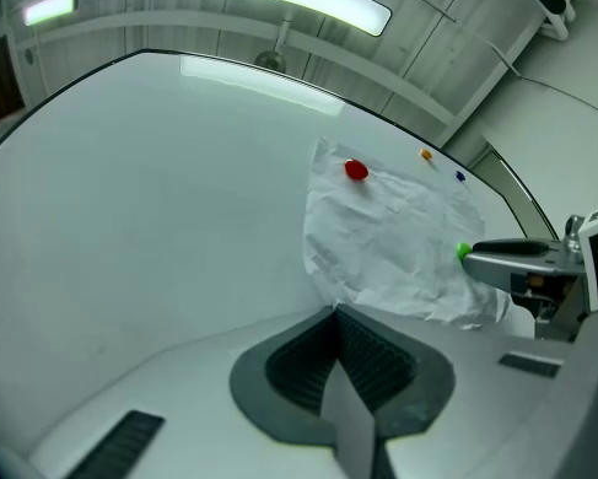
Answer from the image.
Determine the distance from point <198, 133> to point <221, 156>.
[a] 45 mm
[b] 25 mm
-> a
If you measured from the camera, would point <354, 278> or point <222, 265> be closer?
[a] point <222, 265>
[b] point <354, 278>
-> a
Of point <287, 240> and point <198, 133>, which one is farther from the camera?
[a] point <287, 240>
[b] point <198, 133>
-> b
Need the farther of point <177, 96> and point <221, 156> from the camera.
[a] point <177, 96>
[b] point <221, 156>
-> a
